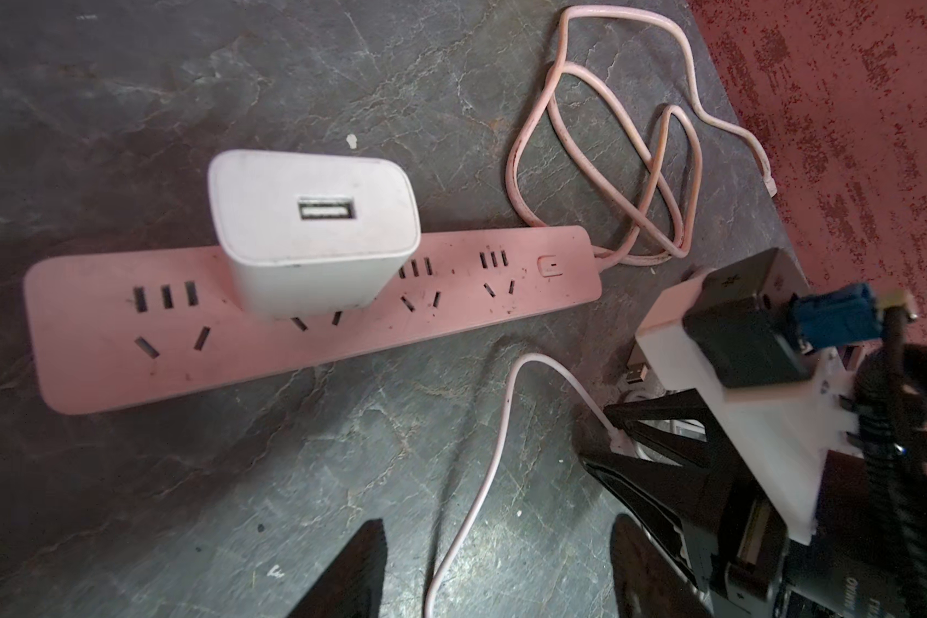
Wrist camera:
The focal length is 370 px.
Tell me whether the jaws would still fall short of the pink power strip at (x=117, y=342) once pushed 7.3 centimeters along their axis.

No.

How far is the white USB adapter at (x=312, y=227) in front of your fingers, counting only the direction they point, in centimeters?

2.6 centimeters.

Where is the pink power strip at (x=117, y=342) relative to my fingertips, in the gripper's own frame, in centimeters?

Left: 11.4 centimeters / up: 3.4 centimeters / forward: 3.4 centimeters.

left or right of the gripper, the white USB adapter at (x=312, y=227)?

Left.

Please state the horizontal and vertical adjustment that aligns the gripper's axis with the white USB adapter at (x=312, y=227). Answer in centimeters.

Left: 4.4 centimeters / up: 6.8 centimeters.

